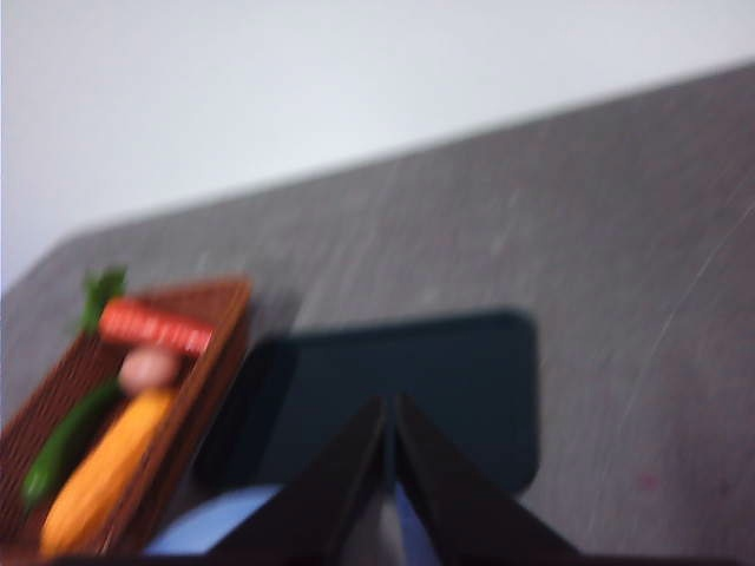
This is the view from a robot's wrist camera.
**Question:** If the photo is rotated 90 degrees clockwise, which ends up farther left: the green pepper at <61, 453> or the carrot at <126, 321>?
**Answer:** The green pepper.

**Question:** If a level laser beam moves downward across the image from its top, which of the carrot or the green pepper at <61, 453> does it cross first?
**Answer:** The carrot.

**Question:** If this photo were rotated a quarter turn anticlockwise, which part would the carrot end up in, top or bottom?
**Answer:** Bottom.

